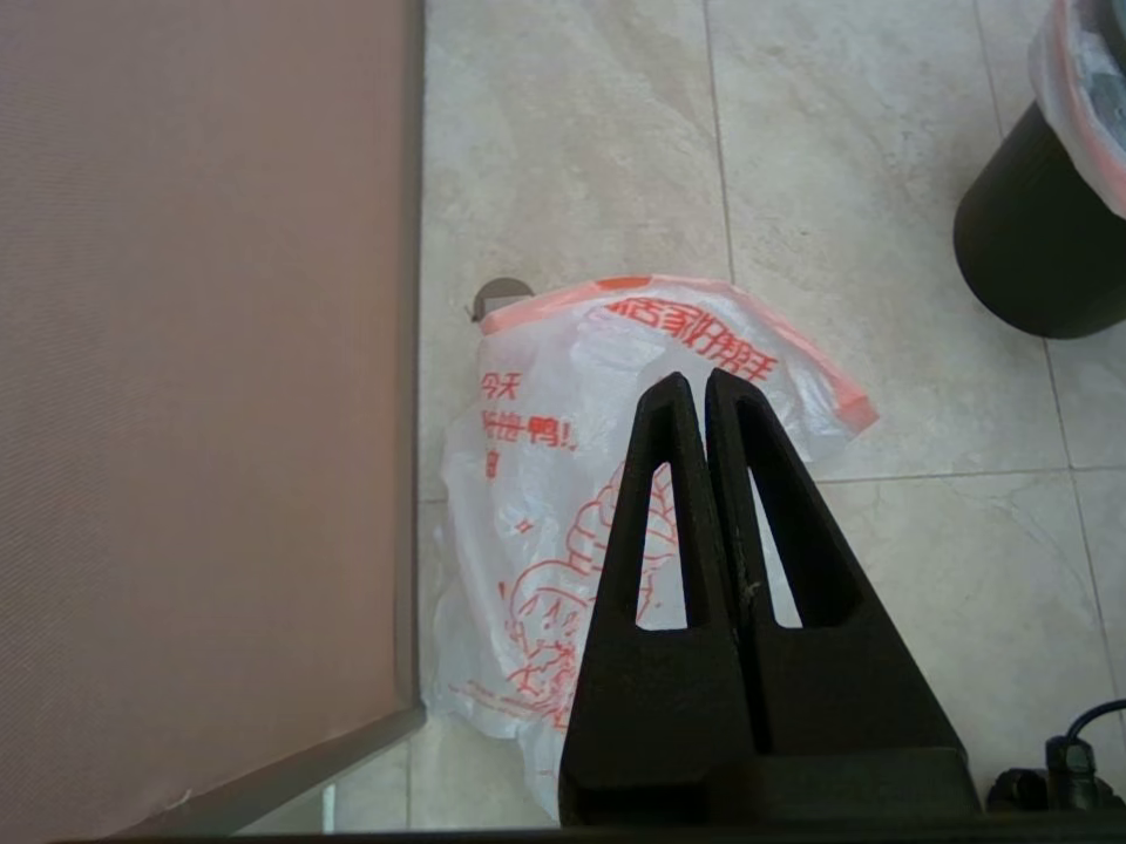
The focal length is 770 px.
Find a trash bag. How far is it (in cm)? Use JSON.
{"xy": [591, 341], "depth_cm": 49.9}
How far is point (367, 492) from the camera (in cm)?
53.7
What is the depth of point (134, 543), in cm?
30.8
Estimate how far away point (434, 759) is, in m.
0.64
